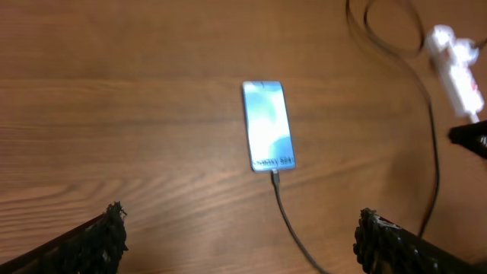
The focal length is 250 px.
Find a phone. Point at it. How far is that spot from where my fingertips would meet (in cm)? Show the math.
Where the fingertips would meet: at (241, 225), depth ≈ 9.5 cm
Phone: at (266, 113), depth ≈ 43.2 cm
Forward = object depth − fingertip depth = 43.2 − 9.5 = 33.7 cm
Right of the fingertips ≈ 4.0 cm
Down from the fingertips ≈ -7.7 cm
Total distance = √(forward² + right² + down²) = √(33.7² + 4.0² + (-7.7)²) = 34.8 cm
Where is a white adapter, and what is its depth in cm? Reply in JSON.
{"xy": [453, 54], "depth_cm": 52.7}
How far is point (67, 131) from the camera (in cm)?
35.8
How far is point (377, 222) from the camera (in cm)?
8.6
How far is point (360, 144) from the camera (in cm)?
46.4
